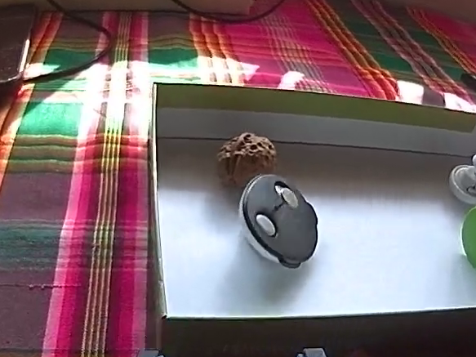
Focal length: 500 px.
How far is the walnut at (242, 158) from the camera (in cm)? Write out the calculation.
True span ≈ 2.9 cm
Edges: (219, 171), (272, 143)
Span in pixels = √((272 - 219)² + (171 - 143)²) = 60 px
Distance from the camera = focal length × true span / span in pixels = 500 × 2.9 / 60 = 24.2 cm
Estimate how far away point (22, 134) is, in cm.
26.3
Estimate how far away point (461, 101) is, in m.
0.37
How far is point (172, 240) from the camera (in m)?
0.22
